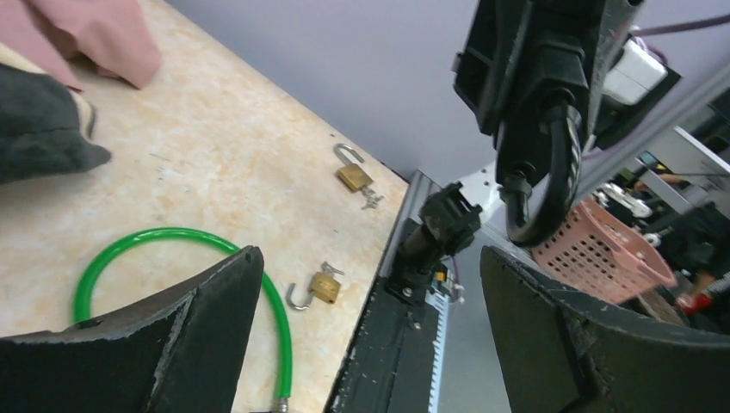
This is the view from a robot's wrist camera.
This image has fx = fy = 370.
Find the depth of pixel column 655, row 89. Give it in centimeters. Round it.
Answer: 45 cm
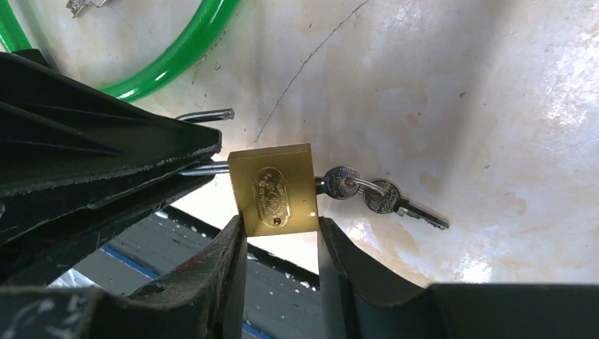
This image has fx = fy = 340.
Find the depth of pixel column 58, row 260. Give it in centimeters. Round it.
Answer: 11 cm
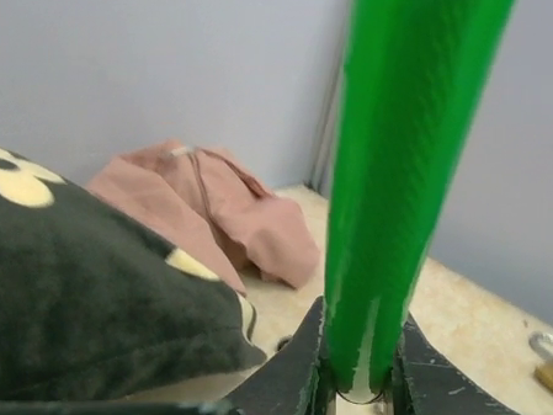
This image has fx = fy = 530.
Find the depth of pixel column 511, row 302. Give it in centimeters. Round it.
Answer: 86 cm
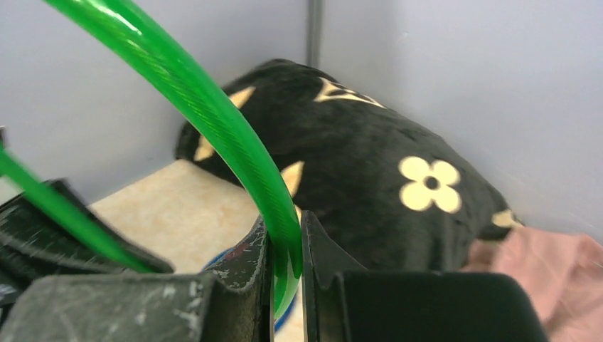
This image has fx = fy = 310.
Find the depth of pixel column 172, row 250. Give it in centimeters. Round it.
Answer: 60 cm
